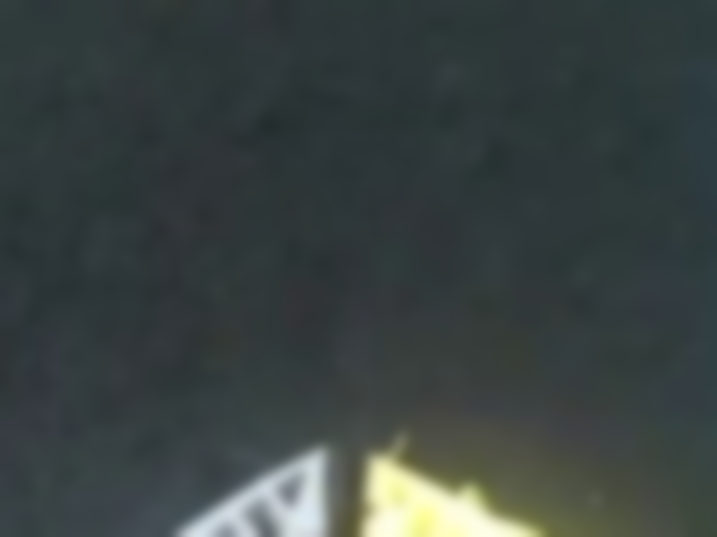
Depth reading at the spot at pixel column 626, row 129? The camera's distance to the spot at pixel column 626, row 129 comes out to 26.5cm.
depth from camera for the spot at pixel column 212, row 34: The spot at pixel column 212, row 34 has a depth from the camera of 29.7cm.
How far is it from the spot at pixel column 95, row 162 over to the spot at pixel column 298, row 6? The segment joining the spot at pixel column 95, row 162 and the spot at pixel column 298, row 6 has a length of 6.3cm.
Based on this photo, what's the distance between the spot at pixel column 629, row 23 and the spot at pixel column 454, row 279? The segment joining the spot at pixel column 629, row 23 and the spot at pixel column 454, row 279 has a length of 8.4cm.
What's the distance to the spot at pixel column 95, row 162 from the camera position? The scene depth at the spot at pixel column 95, row 162 is 27.4cm.
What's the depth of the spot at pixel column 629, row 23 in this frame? The camera is separated from the spot at pixel column 629, row 23 by 28.6cm.
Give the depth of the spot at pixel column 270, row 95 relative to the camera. The camera is separated from the spot at pixel column 270, row 95 by 28.2cm.
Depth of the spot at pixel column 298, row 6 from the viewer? From the lens, the spot at pixel column 298, row 6 is about 30.1cm away.
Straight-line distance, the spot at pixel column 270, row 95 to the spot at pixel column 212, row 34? The distance separating the spot at pixel column 270, row 95 and the spot at pixel column 212, row 34 is roughly 2.6cm.
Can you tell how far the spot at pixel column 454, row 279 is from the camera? Along the camera's viewing axis, the spot at pixel column 454, row 279 is 24.4cm out.
